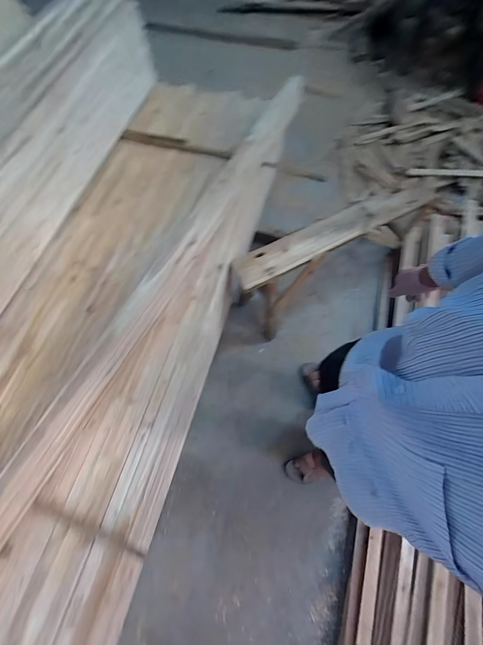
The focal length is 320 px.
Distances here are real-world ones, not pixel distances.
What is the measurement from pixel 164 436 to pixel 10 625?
1.873 ft

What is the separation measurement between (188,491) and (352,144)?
86.60 inches

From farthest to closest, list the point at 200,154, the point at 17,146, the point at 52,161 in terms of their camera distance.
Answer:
the point at 200,154, the point at 52,161, the point at 17,146

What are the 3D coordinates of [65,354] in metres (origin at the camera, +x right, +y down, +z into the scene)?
(-0.644, 0.118, 1.155)

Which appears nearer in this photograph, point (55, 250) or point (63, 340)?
point (63, 340)

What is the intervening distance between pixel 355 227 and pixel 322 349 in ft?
1.951

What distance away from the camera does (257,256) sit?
131.1cm

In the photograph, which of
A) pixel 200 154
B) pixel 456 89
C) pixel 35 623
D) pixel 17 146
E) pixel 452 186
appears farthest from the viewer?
pixel 456 89

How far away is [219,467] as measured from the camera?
4.170 feet

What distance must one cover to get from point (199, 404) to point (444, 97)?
2.495 metres

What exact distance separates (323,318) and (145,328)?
37.18 inches

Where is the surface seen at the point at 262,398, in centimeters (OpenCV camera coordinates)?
(9.2, 33.5, 139.5)

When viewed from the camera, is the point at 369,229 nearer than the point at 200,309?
No

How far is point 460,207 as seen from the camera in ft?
5.956

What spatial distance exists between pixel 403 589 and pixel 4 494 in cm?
124.5

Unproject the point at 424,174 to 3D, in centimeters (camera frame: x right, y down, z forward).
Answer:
(110.2, -89.1, 190.1)

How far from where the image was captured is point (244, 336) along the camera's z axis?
1.563 meters

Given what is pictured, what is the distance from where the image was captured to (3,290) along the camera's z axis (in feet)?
3.736

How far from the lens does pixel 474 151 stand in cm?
191.6

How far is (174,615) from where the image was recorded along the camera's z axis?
3.670 feet

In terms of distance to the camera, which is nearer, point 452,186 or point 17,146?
point 17,146

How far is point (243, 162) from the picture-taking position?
1257mm

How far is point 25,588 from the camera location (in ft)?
2.794
